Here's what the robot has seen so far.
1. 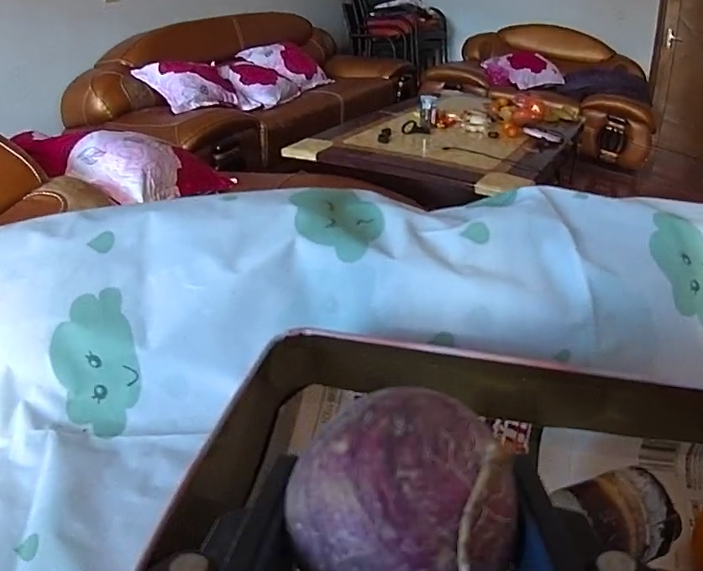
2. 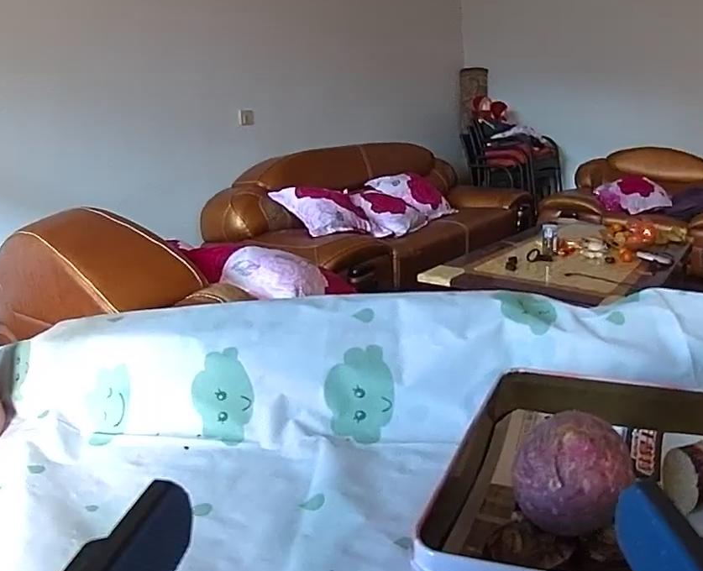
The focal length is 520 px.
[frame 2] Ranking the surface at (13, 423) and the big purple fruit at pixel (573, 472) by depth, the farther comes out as the surface at (13, 423).
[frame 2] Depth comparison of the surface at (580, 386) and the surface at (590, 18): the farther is the surface at (590, 18).
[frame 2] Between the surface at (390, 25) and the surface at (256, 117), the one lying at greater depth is the surface at (390, 25).
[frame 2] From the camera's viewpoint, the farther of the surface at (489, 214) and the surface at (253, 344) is the surface at (489, 214).
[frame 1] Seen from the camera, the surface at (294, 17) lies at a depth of 3244 millimeters.
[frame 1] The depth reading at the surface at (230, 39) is 2725 millimeters.
